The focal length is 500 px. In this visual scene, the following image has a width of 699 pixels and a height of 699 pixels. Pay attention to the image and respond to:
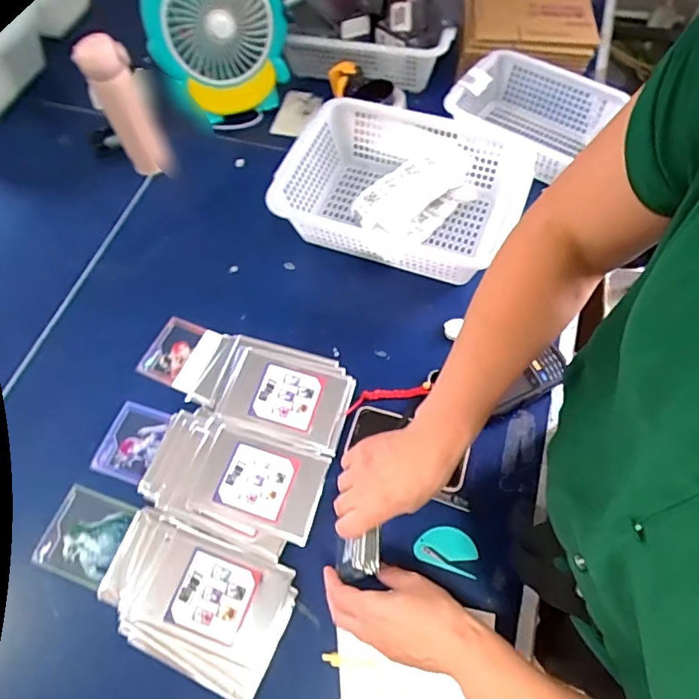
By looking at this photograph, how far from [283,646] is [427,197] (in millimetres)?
659

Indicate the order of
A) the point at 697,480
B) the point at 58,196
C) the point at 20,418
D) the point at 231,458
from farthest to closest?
the point at 58,196 > the point at 20,418 > the point at 231,458 > the point at 697,480

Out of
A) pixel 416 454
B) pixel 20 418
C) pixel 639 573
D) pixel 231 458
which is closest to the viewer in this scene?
pixel 639 573

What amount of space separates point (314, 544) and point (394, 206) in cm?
51.3

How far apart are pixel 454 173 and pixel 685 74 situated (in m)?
0.57

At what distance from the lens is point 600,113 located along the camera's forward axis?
0.90 metres

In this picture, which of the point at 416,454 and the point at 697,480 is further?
the point at 416,454

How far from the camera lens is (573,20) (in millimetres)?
977

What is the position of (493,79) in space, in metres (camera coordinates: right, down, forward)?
(0.261, -0.490, 0.912)

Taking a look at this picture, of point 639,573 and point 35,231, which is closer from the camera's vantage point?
point 639,573

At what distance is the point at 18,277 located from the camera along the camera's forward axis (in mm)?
1049

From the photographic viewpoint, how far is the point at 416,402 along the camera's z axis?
682 mm

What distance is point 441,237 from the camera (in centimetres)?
81.9

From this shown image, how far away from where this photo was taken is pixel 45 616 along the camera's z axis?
592 millimetres

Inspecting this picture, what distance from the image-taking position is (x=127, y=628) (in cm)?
56.8

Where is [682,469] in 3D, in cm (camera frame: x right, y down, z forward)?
(14.5, 5.2, 22.0)

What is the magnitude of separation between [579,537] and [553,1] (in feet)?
3.65

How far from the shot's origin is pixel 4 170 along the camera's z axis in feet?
3.29

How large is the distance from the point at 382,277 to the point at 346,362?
0.519 feet

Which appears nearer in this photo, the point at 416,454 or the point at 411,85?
the point at 416,454

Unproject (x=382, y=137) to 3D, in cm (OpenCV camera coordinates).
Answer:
(5.6, -36.0, 85.6)

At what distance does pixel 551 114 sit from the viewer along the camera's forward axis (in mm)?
934

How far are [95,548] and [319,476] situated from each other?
0.935ft
